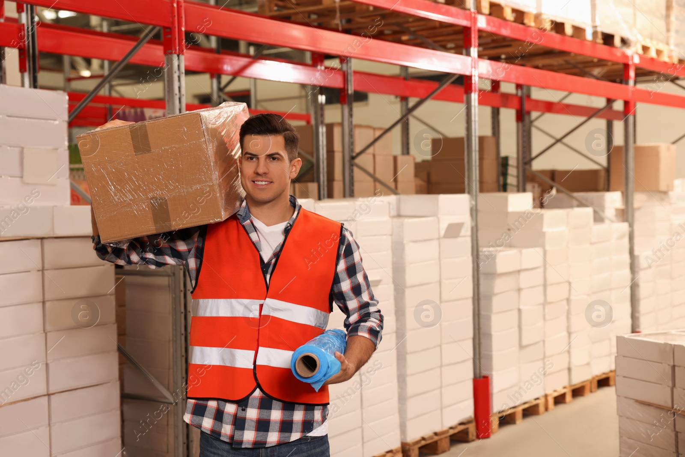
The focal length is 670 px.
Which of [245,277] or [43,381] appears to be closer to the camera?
[245,277]

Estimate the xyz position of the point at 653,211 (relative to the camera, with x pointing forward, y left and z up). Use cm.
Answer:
(902, -419, 23)

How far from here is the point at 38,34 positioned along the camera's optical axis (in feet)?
15.3

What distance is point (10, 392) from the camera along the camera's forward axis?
3609 millimetres

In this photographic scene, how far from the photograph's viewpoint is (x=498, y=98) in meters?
9.06

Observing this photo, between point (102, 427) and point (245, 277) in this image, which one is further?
point (102, 427)

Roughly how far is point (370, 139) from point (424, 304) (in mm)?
2432

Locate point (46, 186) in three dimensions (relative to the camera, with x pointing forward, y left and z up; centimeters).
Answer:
(381, 168, 24)

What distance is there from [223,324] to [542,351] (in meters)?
5.09

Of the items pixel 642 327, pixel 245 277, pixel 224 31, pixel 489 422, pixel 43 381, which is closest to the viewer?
pixel 245 277

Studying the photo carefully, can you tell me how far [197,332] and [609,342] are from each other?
6493mm

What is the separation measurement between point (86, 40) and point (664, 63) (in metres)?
7.73

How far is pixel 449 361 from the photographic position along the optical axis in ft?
19.1

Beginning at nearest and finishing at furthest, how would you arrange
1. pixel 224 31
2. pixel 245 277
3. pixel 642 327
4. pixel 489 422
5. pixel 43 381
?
pixel 245 277 → pixel 43 381 → pixel 224 31 → pixel 489 422 → pixel 642 327

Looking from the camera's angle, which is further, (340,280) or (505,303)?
(505,303)

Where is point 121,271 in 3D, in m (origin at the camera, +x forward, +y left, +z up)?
(4.81, 1.59, -0.31)

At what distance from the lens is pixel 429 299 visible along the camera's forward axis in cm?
566

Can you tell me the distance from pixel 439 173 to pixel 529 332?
262 cm

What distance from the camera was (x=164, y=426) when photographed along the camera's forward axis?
459 centimetres

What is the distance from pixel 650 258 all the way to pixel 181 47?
693 cm

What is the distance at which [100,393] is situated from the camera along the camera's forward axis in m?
4.03

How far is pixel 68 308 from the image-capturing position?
3.87 metres

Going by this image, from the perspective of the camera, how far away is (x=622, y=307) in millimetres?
8148
